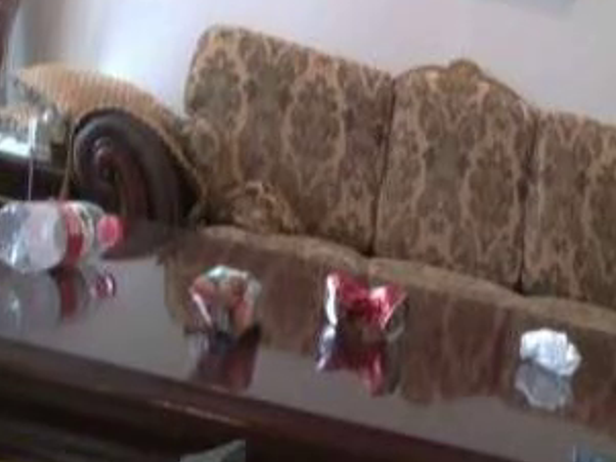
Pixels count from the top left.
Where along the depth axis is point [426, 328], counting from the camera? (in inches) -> 37.6in.
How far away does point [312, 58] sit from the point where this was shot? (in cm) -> 242.5cm.
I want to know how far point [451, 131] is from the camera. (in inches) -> 93.0in.
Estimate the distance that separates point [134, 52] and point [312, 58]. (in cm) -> 79.0cm.
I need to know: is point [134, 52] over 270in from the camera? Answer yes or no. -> No.
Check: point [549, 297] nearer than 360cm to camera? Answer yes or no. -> Yes.
